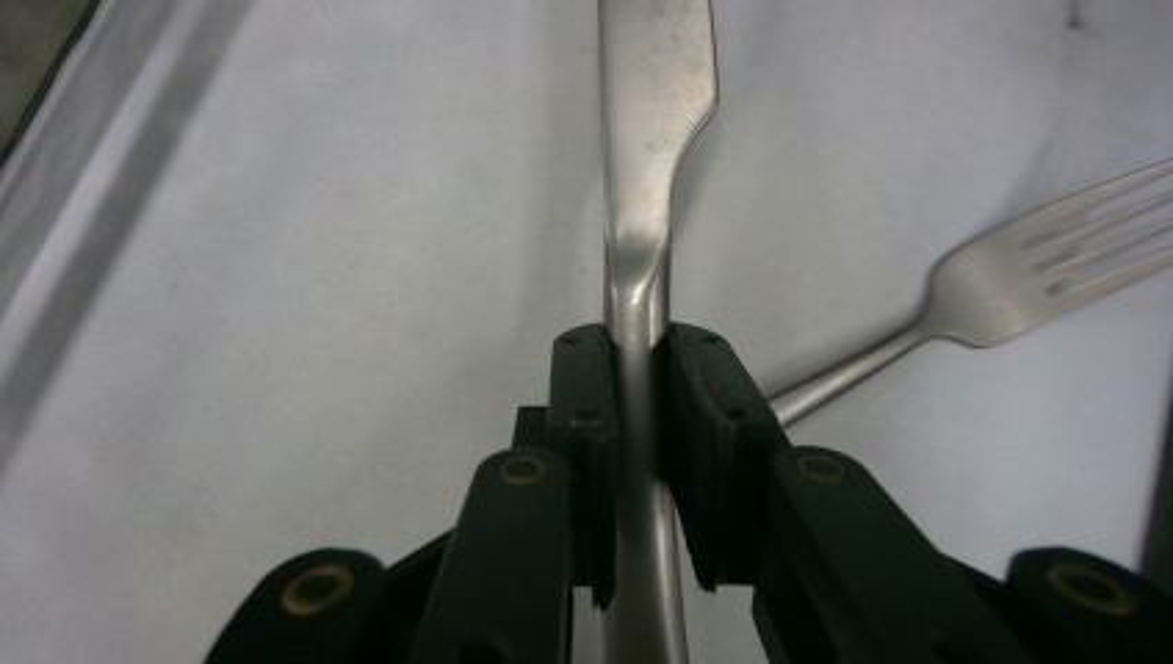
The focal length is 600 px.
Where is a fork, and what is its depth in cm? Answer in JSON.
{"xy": [1033, 269], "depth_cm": 13.4}
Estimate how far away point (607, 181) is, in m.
0.11
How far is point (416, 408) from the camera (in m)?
0.12
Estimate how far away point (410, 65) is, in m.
0.13
